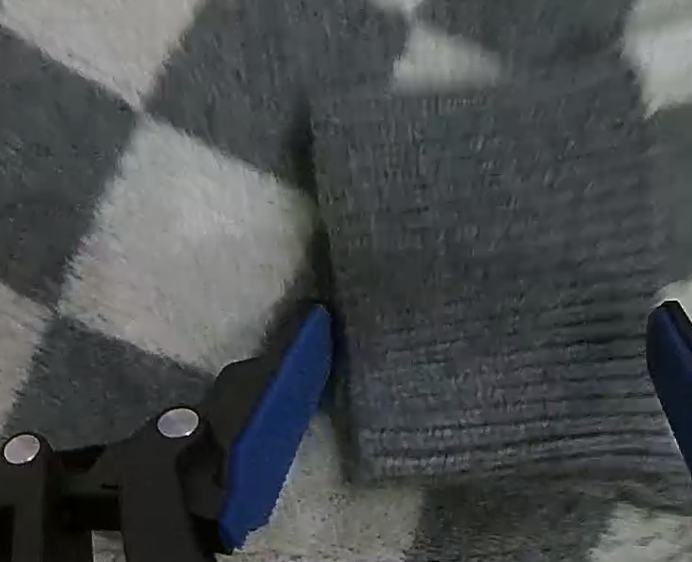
**Now determine: pixel (428, 453) or pixel (168, 432), which is farther from the camera?**
Pixel (428, 453)

**What distance is there between pixel (558, 443) and pixel (528, 503)?**
About 2.5 cm

**Under 7 cm from the camera, pixel (528, 503)? (yes/no)**
No

**Checking: how far is pixel (521, 399) from pixel (479, 245)?**
About 3.6 cm

**Next, the distance between pixel (168, 432) and pixel (428, 453).**
About 6.2 cm

**please estimate depth for pixel (558, 443)**
About 12.1 cm

**i need the depth for pixel (479, 245)**
About 12.1 cm

